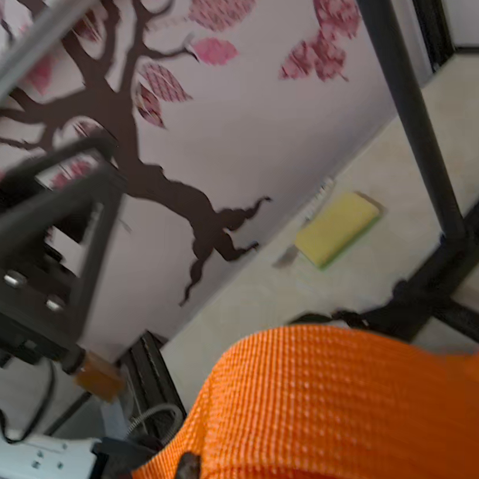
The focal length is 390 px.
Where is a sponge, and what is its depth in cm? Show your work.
Location: (352, 213)
Edges: (305, 255), (367, 199)
Apparent size = √((367 − 305)² + (255 − 199)²) = 84 px
Physical size ≈ 11.8 cm
Distance = focal length × physical size ÷ apparent size = 390 × 11.8 ÷ 84 = 54.8 cm
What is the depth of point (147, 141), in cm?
61.5
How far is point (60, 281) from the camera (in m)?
0.20
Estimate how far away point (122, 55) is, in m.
0.56
